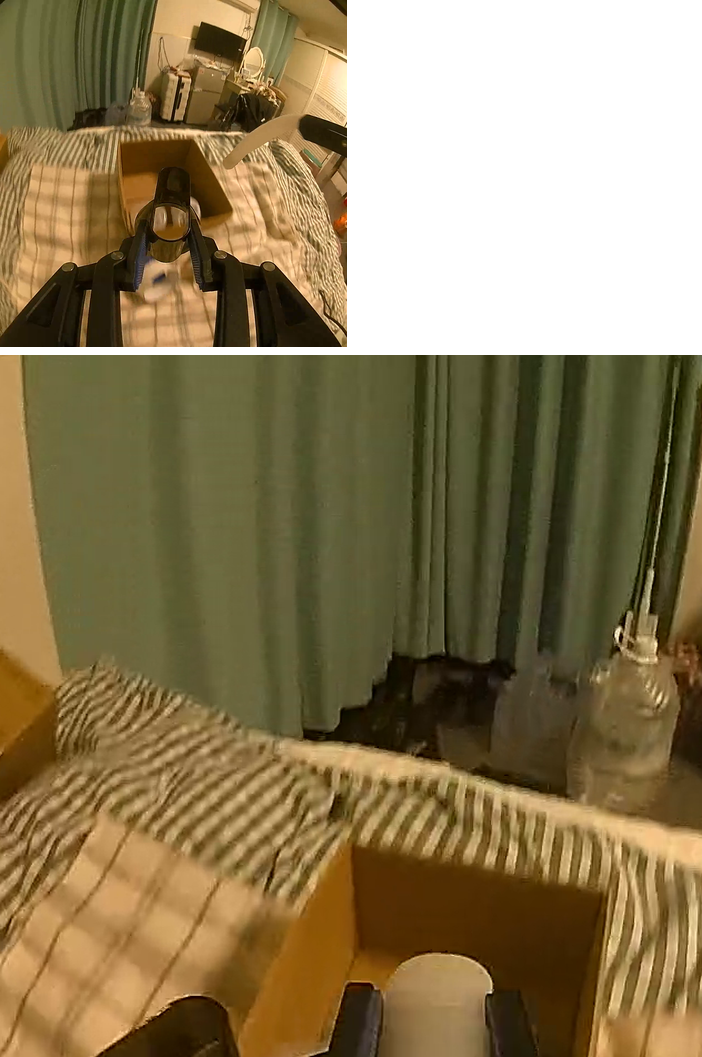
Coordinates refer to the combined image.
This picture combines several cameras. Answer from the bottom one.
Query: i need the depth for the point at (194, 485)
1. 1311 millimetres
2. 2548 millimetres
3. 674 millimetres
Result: 1
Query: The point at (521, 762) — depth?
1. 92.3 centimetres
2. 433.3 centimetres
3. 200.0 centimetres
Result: 3
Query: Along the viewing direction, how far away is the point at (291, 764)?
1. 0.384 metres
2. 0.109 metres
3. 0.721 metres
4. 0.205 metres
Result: 3
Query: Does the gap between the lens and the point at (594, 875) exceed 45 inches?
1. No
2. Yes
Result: 1
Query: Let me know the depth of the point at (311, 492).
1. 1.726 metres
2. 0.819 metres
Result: 1
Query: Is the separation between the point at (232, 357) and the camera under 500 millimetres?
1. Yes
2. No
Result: 2
